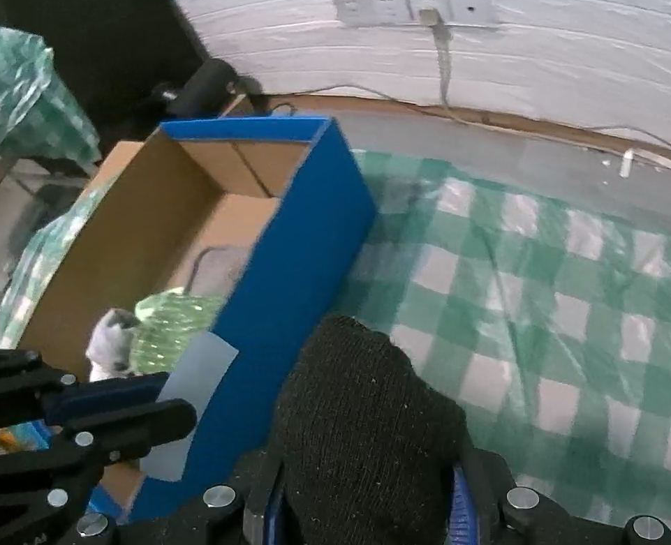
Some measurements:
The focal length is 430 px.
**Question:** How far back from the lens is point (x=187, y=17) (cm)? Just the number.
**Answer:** 102.9

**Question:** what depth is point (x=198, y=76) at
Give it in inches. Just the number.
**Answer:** 41.4

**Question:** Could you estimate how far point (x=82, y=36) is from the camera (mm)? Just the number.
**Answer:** 804

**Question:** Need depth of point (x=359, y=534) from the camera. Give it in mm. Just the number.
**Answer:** 73

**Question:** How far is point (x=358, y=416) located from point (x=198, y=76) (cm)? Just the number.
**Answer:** 118.9

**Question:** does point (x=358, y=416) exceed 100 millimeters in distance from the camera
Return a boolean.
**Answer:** False

